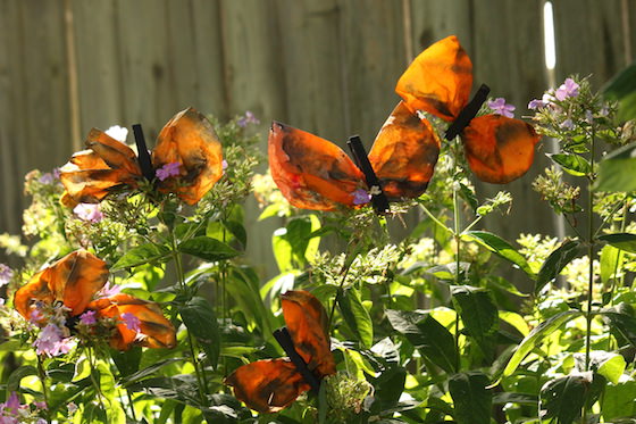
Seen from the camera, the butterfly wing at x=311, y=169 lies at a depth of 139.7cm.
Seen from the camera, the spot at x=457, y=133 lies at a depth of 146.6cm.
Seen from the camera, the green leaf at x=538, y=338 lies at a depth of 139.6cm.
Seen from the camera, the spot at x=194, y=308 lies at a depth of 145.4cm.
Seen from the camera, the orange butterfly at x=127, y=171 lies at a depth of 145.9cm.
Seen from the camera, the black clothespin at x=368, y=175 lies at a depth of 141.4cm.
